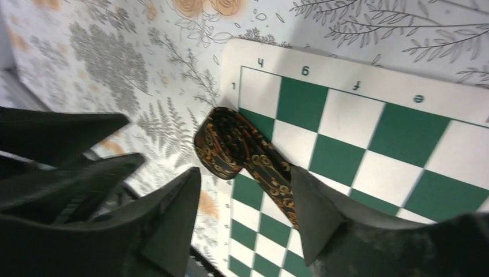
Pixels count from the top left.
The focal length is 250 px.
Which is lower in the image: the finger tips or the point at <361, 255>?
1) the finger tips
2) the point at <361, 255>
2
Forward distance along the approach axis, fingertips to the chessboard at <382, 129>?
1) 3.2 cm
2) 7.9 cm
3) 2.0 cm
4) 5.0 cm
1
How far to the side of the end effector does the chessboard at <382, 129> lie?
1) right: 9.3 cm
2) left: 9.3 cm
1
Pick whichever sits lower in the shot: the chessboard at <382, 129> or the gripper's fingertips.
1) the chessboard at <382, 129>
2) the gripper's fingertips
2
